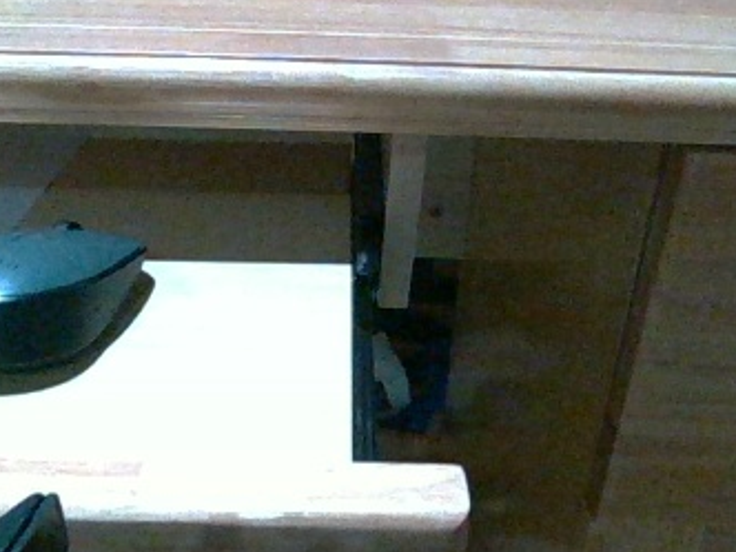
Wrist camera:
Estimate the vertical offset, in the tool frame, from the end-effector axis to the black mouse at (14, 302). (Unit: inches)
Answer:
2.3 inches down
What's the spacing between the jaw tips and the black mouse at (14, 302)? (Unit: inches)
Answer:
7.7 inches
